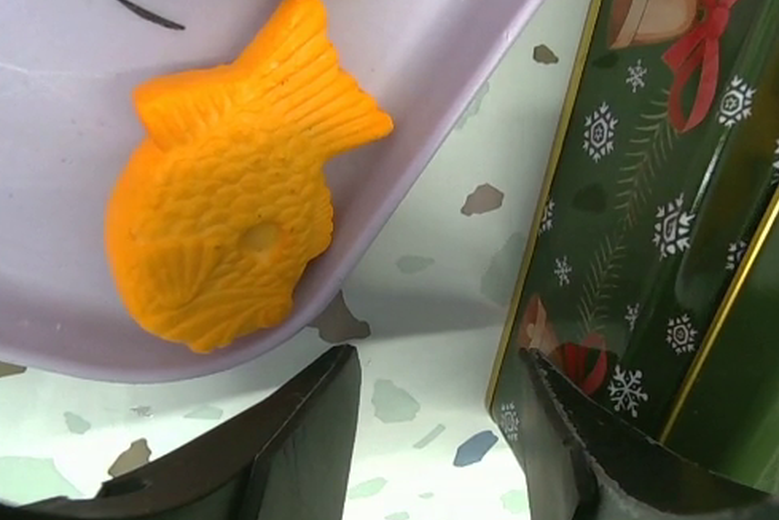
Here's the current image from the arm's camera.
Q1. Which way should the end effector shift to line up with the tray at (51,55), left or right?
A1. Left.

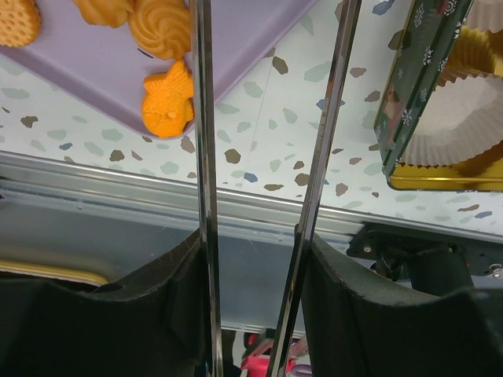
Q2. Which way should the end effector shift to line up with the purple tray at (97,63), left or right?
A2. Left.

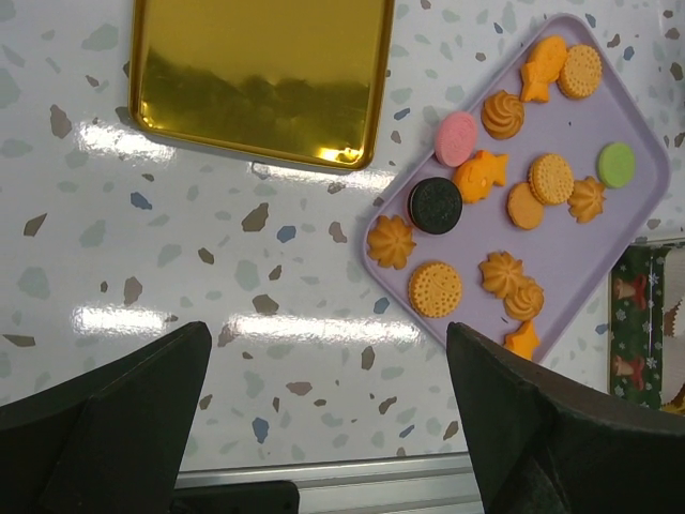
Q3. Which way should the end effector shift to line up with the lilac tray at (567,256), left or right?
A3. Right.

